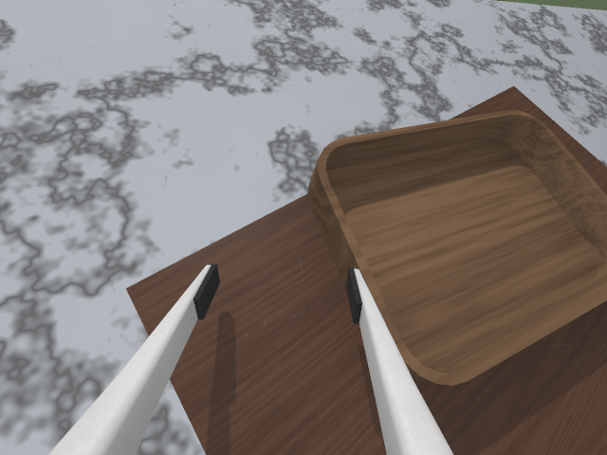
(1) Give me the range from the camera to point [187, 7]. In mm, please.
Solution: around 228 millimetres
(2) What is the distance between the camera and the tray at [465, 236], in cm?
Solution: around 17.9 centimetres
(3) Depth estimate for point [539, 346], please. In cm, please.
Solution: around 16.0 centimetres
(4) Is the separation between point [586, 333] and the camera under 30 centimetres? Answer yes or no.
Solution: yes
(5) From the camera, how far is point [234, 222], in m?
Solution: around 0.156 metres
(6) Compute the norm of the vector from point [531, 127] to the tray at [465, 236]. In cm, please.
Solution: around 11.6 centimetres
